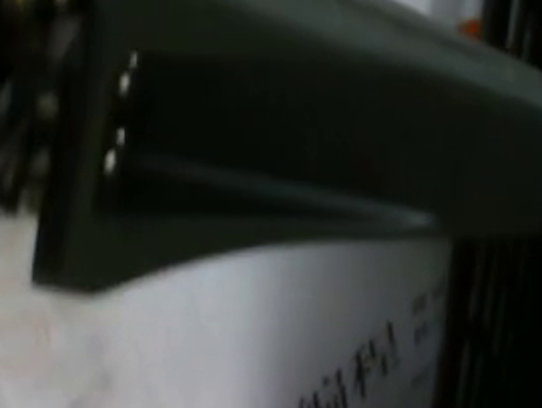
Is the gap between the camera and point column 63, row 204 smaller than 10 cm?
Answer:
No
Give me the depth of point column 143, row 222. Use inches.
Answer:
6.5
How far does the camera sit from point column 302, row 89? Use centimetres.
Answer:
16.1
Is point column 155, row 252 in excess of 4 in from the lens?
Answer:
Yes
